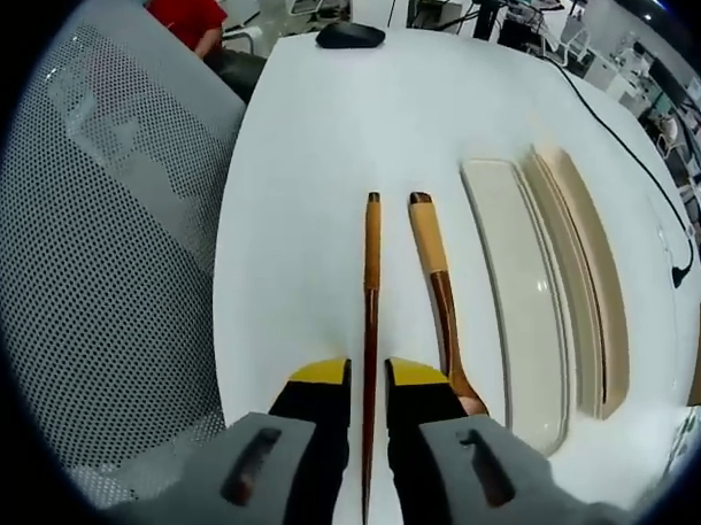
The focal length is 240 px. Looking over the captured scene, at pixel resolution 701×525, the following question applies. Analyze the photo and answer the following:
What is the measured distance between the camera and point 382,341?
0.128 metres

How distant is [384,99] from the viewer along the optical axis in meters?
0.193

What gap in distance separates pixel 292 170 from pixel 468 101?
0.196m

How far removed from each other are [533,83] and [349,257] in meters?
0.411

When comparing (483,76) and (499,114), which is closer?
(499,114)

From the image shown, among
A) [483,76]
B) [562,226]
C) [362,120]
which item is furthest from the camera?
[483,76]

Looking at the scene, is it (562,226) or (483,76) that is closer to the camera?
(562,226)

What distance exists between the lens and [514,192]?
0.153 meters

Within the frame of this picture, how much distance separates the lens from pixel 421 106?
18.8 cm

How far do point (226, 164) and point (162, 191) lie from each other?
0.075 metres

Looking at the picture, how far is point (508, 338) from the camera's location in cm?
12.2

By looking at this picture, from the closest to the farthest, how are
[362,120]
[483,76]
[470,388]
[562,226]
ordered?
[470,388] < [562,226] < [362,120] < [483,76]

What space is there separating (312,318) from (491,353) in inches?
4.29

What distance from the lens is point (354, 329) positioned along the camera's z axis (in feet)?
0.432

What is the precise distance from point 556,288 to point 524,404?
3.34 inches

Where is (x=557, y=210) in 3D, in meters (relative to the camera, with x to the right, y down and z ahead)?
(0.162, -0.039, 0.136)

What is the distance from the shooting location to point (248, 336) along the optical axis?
0.132 metres

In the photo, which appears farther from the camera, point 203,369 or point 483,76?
point 483,76

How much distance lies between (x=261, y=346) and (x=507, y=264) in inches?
6.39

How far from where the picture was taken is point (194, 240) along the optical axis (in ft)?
0.512

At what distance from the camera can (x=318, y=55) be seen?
0.236 m

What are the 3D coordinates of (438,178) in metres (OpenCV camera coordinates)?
(0.063, -0.061, 0.160)

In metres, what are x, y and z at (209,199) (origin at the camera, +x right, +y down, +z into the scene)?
(-0.117, -0.050, 0.172)
